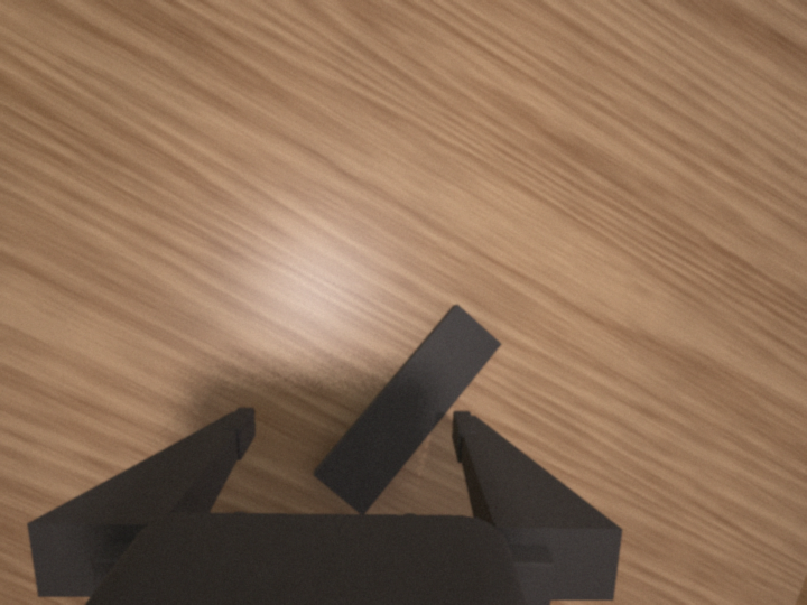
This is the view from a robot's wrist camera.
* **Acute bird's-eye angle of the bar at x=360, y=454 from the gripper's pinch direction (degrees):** 50
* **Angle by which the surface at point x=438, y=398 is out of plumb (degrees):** 90
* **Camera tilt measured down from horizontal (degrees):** 79
